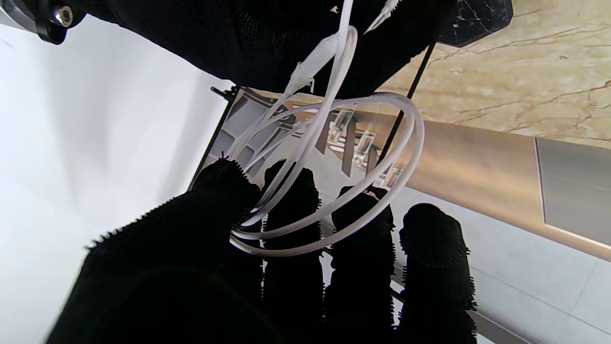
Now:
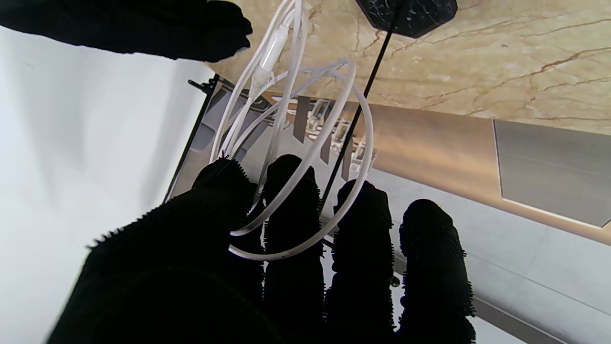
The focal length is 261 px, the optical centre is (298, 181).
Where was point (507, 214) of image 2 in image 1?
[550, 242]
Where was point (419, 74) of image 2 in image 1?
[457, 87]
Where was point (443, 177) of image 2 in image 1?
[476, 197]
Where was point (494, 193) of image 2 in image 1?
[535, 218]
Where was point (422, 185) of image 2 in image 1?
[453, 204]
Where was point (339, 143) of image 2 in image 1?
[361, 156]
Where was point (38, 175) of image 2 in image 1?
[63, 174]
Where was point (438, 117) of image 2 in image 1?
[472, 132]
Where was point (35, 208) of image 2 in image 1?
[57, 205]
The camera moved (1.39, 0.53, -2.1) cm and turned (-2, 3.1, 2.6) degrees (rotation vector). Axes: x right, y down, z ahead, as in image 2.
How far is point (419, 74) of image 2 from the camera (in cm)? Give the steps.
In image 1: (457, 87)
Lens distortion: small
Without the rotation = (457, 87) rotated by (2, -3.1, -2.6) degrees = (436, 73)
Shift in x = 436 - 419 = 17 px
Pixels from centre = 436 - 298 = 138 px
Depth = (focal length × move right - pixels from centre × move ahead) / shift = (261 × 1.39 - 138 × (-2.1)) / 17 = (362.79 - (-289.8)) / 17 = 652.59 / 17 = 38.4 cm
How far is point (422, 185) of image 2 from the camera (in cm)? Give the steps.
In image 1: (453, 204)
Lens distortion: small
Without the rotation = (453, 204) rotated by (2, -3.1, -2.6) degrees = (435, 188)
Shift in x = 435 - 422 = 13 px
Pixels from centre = 435 - 298 = 137 px
Depth = (focal length × move right - pixels from centre × move ahead) / shift = (261 × 1.39 - 137 × (-2.1)) / 13 = (362.79 - (-287.7)) / 13 = 650.49 / 13 = 50.0 cm
